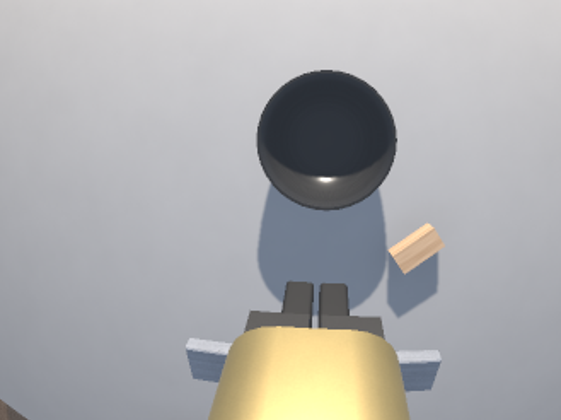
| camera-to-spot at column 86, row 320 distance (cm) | 42.4 |
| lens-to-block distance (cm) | 38.9 |
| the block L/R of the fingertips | right |
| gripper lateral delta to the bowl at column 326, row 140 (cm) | right: 0.4 |
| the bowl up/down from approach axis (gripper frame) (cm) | up: 1.0 |
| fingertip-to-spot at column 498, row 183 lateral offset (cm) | right: 21.0 |
